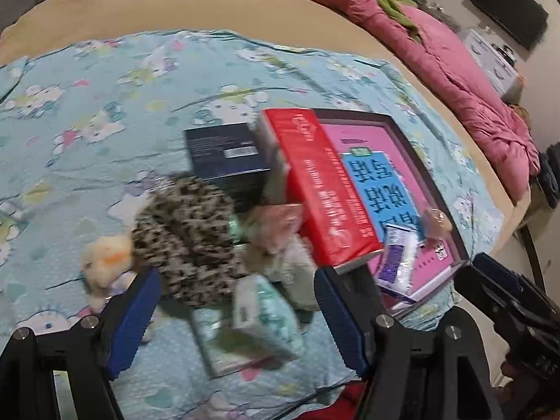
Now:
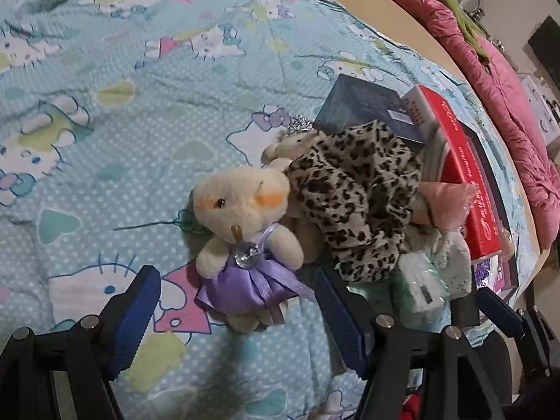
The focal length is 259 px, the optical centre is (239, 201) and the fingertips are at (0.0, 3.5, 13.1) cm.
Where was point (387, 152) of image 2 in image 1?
[196, 202]
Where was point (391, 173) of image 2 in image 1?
[198, 219]
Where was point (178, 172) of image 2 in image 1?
[75, 245]
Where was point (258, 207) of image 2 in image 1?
[106, 265]
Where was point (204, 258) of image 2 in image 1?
[91, 300]
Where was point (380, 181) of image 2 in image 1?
[188, 229]
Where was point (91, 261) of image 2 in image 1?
[35, 310]
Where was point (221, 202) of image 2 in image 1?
[89, 265]
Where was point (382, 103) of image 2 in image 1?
[219, 146]
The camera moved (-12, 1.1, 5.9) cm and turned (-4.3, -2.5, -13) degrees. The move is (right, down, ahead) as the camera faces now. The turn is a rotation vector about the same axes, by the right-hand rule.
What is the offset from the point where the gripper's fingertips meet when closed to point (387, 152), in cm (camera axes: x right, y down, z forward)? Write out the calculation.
Match in image 1: (196, 202)
Lens distortion: too large to triangulate
Estimated depth ≈ 14.8 cm
Right of the camera ≈ 9.7 cm
Down from the camera ≈ -3.2 cm
From the fingertips = (right, down, depth) − fingertips = (9.7, -3.2, 14.8) − (0.0, 3.5, 13.1) = (9.7, -6.7, 1.7) cm
Is that point where the fingertips would close? no
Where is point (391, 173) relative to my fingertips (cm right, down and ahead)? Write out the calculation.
Match in image 1: (198, 219)
Lens distortion: too large to triangulate
Estimated depth ≈ 14.2 cm
Right of the camera ≈ 9.5 cm
Down from the camera ≈ -1.7 cm
From the fingertips = (right, down, depth) − fingertips = (9.5, -1.7, 14.2) − (0.0, 3.5, 13.1) = (9.5, -5.2, 1.1) cm
Is that point where the fingertips would close? no
